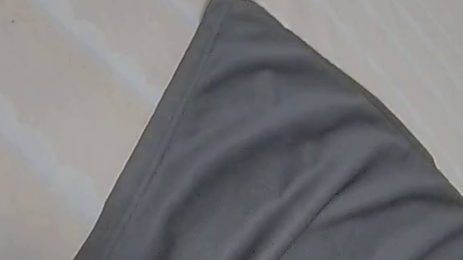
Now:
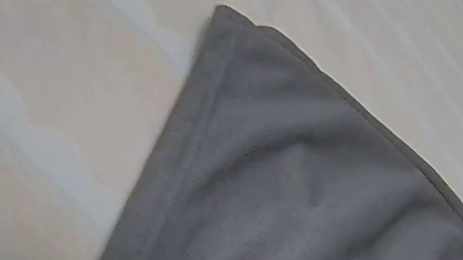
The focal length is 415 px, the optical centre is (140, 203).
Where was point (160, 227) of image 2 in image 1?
[183, 109]
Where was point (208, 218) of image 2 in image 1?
[210, 107]
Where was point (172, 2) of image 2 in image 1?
out of view
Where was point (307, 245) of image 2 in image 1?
[271, 128]
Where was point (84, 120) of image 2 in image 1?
[139, 52]
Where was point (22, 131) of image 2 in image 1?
[107, 56]
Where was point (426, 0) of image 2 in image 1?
out of view
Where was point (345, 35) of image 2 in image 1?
[311, 4]
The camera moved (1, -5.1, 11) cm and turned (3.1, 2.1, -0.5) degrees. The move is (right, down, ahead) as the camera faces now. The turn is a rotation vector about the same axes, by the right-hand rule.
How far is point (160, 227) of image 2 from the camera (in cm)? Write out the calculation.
In image 1: (183, 109)
Lens distortion: small
Without the rotation = (183, 109) rotated by (-3.1, -2.1, 0.5) degrees = (168, 133)
Disparity in y = 133 - 227 = -94 px
Pixels from centre = 133 - 203 = -70 px
Depth = (focal length * move down - pixels from centre * move ahead) / disparity = (415 * (-5.1) - (-70) * 11) / (-94) = (-2116.5 - (-770)) / (-94) = -1346.5 / (-94) = 14.3 cm
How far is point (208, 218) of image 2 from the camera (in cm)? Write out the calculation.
In image 1: (210, 107)
Lens distortion: small
Without the rotation = (210, 107) rotated by (-3.1, -2.1, 0.5) degrees = (194, 131)
Disparity in y = 131 - 218 = -87 px
Pixels from centre = 131 - 203 = -72 px
Depth = (focal length * move down - pixels from centre * move ahead) / disparity = (415 * (-5.1) - (-72) * 11) / (-87) = (-2116.5 - (-792)) / (-87) = -1324.5 / (-87) = 15.2 cm
